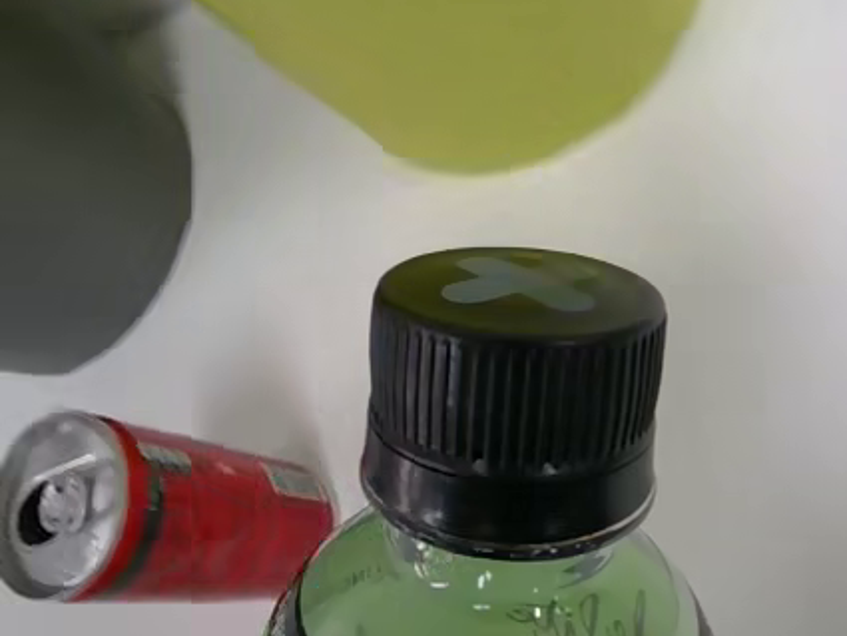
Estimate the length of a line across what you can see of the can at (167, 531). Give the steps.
True size: about 5.0 cm
Edges: (167, 433), (167, 601)
Apparent size = 601 - 433 = 168 px
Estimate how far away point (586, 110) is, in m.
0.274
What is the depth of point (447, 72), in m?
0.236
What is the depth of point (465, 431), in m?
0.089
